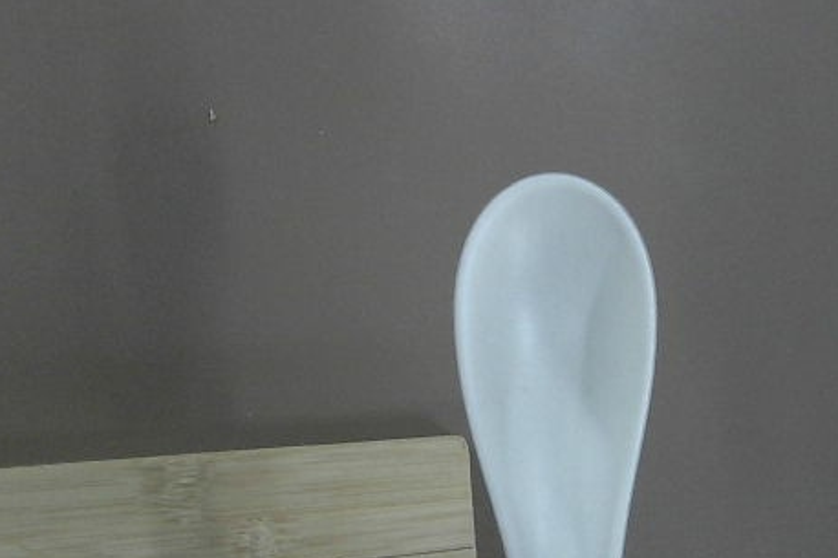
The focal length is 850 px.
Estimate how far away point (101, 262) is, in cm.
26.3
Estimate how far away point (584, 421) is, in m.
0.157
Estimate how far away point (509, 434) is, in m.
0.154
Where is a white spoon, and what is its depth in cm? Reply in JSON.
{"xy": [555, 370], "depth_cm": 16.2}
